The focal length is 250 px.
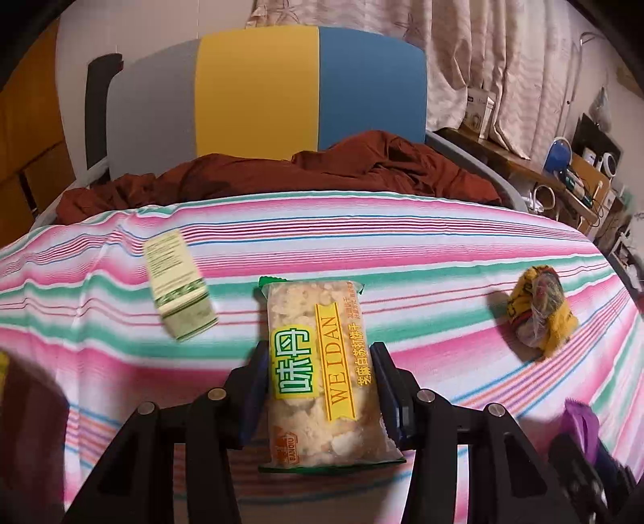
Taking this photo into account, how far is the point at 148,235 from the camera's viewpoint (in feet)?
0.65

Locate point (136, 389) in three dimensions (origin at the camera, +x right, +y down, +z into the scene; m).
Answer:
(-0.101, 0.059, 0.098)

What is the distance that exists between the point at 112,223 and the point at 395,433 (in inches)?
12.38

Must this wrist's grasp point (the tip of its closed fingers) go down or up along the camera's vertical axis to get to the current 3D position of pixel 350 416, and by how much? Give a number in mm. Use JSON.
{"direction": "down", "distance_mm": 19}

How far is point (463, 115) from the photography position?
2.454 ft

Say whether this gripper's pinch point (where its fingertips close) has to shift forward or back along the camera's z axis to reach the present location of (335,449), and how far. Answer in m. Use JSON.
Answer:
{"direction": "back", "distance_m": 0.050}

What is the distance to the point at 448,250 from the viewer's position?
0.21m

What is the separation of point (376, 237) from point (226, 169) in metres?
0.19

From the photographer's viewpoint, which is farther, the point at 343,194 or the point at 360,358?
the point at 343,194

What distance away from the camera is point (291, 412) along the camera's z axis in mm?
90

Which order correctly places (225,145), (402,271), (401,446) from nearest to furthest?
(401,446) < (402,271) < (225,145)

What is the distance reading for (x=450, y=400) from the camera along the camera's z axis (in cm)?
11.3

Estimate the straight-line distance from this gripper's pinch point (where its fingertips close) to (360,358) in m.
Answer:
0.03

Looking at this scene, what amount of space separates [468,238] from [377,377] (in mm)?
201

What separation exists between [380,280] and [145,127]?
0.85m

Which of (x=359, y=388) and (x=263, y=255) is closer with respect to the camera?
(x=359, y=388)

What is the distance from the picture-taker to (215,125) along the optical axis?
578 millimetres

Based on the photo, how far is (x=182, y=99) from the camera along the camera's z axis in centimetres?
50.5

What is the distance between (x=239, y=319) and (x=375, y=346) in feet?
0.26

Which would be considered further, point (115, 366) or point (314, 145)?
point (314, 145)

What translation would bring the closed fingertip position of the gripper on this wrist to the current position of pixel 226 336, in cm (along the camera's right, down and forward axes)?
(-5.3, -0.4, 0.2)

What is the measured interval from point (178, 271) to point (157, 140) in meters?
0.76

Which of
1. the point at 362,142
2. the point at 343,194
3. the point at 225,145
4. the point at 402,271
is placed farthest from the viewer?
the point at 225,145

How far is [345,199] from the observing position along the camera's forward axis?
0.823 feet

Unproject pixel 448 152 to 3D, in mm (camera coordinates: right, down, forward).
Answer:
(389, -390, 602)

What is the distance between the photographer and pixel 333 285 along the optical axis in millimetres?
129

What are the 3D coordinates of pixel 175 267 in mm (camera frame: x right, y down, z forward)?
(-83, -8, 124)
